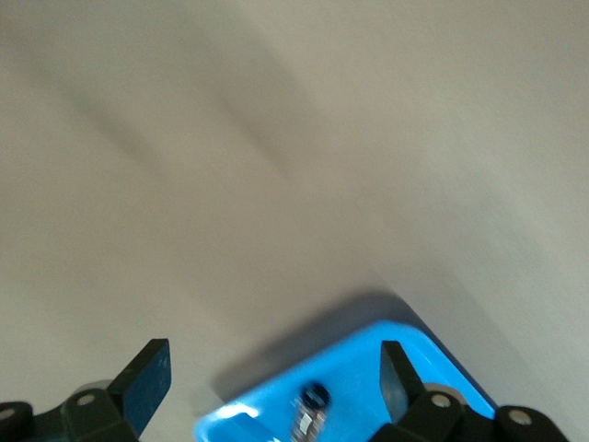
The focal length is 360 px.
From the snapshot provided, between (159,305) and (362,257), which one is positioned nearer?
(362,257)

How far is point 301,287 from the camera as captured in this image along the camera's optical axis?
297mm

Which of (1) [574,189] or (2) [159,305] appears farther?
(2) [159,305]

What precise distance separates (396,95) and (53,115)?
9.31 inches

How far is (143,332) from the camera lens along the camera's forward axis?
339mm

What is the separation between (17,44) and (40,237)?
0.491ft

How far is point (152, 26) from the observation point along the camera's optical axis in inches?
8.62

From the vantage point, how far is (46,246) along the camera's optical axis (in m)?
0.304

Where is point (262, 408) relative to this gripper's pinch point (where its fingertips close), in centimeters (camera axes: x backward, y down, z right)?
(-20.5, 12.9, -2.6)

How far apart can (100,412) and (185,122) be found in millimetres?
192

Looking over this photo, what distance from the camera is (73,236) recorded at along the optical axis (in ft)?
0.973

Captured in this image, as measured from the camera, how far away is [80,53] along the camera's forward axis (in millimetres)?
230

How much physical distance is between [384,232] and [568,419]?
26.9 centimetres

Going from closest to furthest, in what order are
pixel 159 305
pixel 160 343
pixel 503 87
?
pixel 160 343, pixel 503 87, pixel 159 305

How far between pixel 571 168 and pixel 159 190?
0.288 metres

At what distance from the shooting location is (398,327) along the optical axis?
0.881ft

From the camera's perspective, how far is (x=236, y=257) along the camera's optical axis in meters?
0.290

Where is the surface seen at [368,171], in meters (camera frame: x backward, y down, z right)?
(-0.248, -0.037, 0.049)

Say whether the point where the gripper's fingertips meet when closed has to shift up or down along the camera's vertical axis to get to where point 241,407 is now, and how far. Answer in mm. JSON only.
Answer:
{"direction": "down", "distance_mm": 105}

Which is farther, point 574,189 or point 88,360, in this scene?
point 88,360

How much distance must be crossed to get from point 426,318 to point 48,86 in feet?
1.093

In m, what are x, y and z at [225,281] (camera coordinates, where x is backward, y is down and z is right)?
(-0.302, 0.048, -0.061)

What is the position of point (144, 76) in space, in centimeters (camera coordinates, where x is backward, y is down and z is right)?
(-23.3, -9.7, -10.0)

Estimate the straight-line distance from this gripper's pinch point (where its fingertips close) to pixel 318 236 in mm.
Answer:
125

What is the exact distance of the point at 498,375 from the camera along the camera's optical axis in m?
0.319

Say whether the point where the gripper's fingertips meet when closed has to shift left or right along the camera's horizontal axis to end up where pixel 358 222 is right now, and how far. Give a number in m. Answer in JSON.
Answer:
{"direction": "right", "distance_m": 0.056}

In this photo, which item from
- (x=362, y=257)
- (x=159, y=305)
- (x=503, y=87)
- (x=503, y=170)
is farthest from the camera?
(x=159, y=305)
